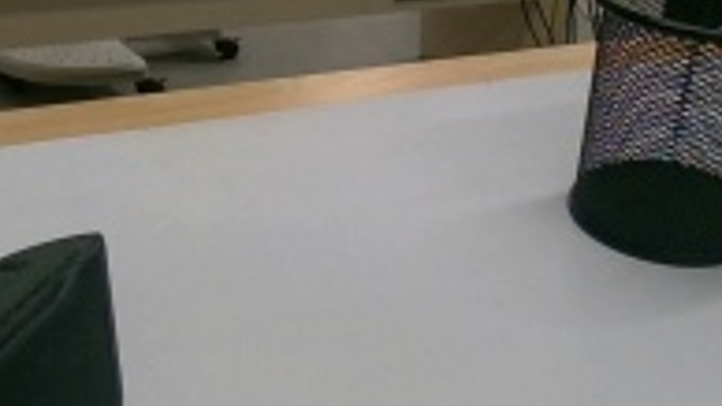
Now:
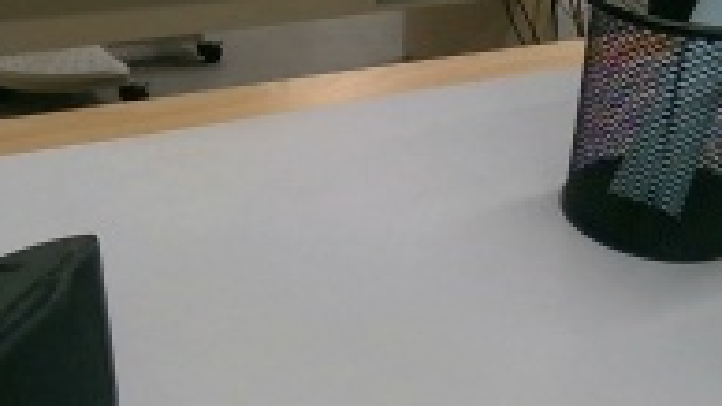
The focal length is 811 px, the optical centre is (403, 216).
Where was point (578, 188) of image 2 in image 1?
[586, 190]
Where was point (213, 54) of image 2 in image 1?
[231, 50]
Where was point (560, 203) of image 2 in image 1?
[567, 204]
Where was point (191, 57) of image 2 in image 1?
[209, 53]
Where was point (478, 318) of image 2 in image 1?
[482, 316]
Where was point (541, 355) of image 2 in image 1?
[544, 354]
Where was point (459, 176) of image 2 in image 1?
[468, 176]
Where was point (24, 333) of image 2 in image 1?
on the gripper
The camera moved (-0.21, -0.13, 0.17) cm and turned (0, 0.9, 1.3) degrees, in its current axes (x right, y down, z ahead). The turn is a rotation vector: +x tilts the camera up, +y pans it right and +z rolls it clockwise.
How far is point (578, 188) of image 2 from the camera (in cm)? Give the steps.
Match in image 1: (586, 190)
Lens distortion: small
With the camera's turn undone = (586, 190) rotated by (0, -0.9, -1.3) degrees = (572, 186)
Shift in x = 572 - 578 = -6 px, too small to triangulate
Depth by eye ≈ 34.3 cm
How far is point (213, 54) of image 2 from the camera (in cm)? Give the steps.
Match in image 1: (231, 50)
Lens distortion: small
With the camera's turn undone = (231, 50) rotated by (0, -0.9, -1.3) degrees = (214, 54)
Shift in x = 214 - 213 = 1 px, too small to triangulate
Depth by eye ≈ 220.7 cm
